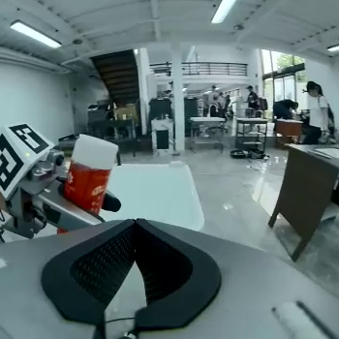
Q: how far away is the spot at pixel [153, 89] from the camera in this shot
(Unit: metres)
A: Approximately 3.821m.
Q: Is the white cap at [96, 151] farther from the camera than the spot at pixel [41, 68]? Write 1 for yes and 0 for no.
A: 0
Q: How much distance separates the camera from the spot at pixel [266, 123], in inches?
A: I'd say 126.5in.
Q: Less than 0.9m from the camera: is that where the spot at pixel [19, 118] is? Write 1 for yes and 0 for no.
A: 0
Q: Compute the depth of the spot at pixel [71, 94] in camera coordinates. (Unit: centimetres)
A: 381.0cm, roughly.
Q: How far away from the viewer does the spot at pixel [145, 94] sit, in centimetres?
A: It's about 343.5cm away.
